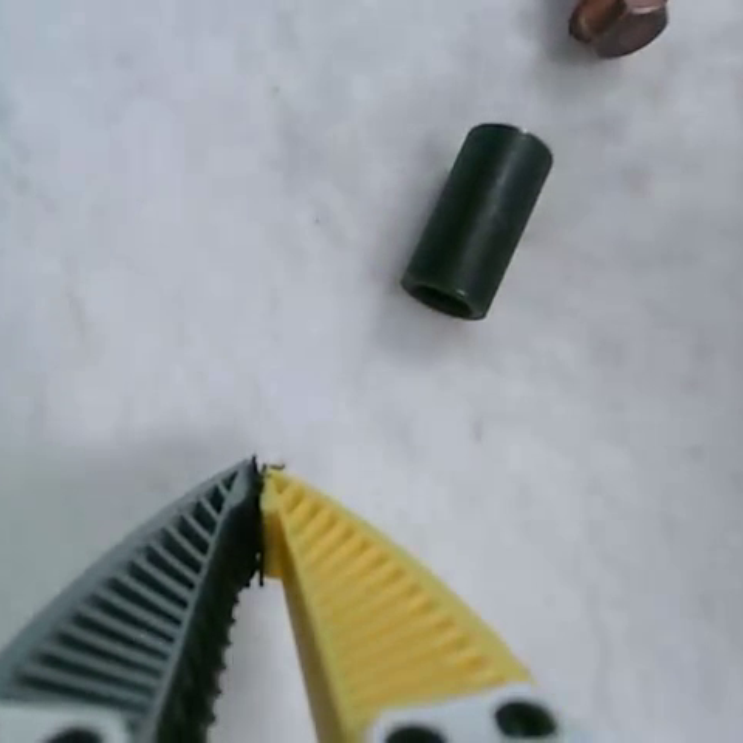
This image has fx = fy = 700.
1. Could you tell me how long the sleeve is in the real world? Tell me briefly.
3.7 cm.
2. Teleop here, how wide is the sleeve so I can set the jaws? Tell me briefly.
Approximately 1.7 cm.
